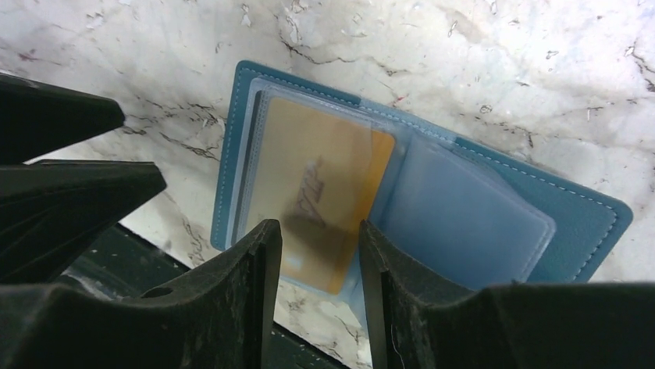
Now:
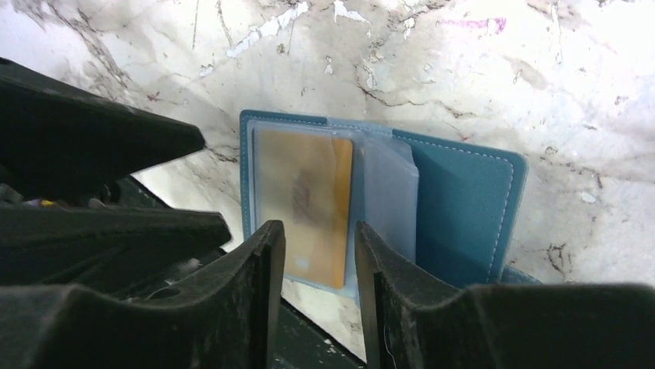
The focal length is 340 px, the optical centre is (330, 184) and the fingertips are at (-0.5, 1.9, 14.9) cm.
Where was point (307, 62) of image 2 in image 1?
[220, 12]
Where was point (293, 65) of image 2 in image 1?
[203, 15]
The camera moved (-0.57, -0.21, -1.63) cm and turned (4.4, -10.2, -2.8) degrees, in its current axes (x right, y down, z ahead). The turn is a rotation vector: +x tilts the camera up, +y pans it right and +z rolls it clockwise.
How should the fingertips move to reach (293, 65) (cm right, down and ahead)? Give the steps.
In image 1: (203, 15)
Lens distortion: small
Corrected for the turn = (203, 15) rotated by (-4.4, 10.2, 2.8) degrees = (278, 49)
Parallax in y = 49 - 65 = -16 px
Pixels from centre = 49 - 184 = -135 px
Depth = (focal length × move down - pixels from centre × move ahead) / parallax = (340 × (-0.21) - (-135) × (-1.63)) / (-16) = (-71.4 - 220.05) / (-16) = -291.45 / (-16) = 18.2 cm
Right of the camera = (x - centre x) × depth / focal length = (293 - 330) × 18.2 / 340 = -2.0 cm
Down from the camera = (y - centre y) × depth / focal length = (65 - 184) × 18.2 / 340 = -6.4 cm
Offset = (right, down, depth) - fingertips = (-2.0, -6.4, 18.2) - (-0.5, 1.9, 14.9) = (-1.5, -8.3, 3.3) cm
Would the fingertips close on that exact spot? no
